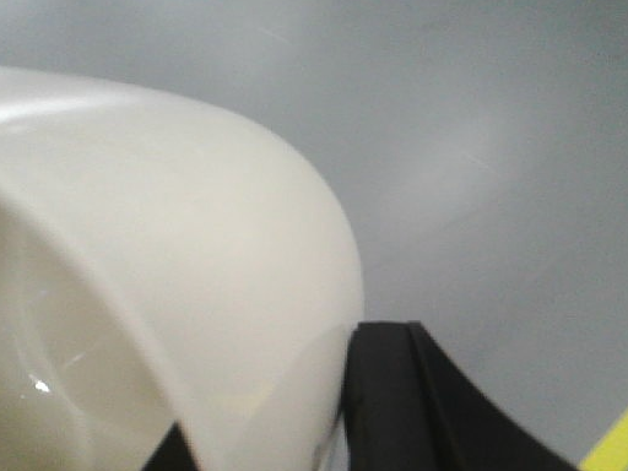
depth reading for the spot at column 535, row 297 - 1.29 metres
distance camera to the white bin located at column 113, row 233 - 0.08 metres
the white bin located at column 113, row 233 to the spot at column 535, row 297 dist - 1.31 metres
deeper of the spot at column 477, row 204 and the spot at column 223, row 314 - The spot at column 477, row 204
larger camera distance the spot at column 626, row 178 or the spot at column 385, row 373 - The spot at column 626, row 178
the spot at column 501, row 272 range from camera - 1.31 metres
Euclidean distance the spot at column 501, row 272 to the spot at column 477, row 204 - 0.18 metres
